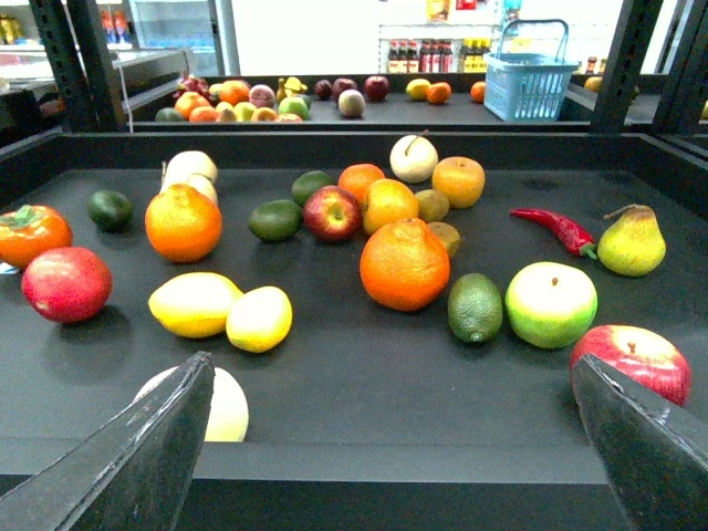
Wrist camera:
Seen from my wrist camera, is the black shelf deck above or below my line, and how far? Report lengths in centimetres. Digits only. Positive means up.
-23.1
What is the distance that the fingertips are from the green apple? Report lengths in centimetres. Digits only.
37.3
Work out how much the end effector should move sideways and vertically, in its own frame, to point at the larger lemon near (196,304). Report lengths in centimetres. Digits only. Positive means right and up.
[-16.7, -18.0]
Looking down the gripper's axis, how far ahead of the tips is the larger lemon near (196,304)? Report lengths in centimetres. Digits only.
28.8
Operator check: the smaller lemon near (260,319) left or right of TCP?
left
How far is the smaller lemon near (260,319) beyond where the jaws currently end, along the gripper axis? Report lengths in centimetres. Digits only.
27.5
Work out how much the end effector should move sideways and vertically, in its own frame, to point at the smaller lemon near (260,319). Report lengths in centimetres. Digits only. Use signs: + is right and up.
[-10.1, -18.8]
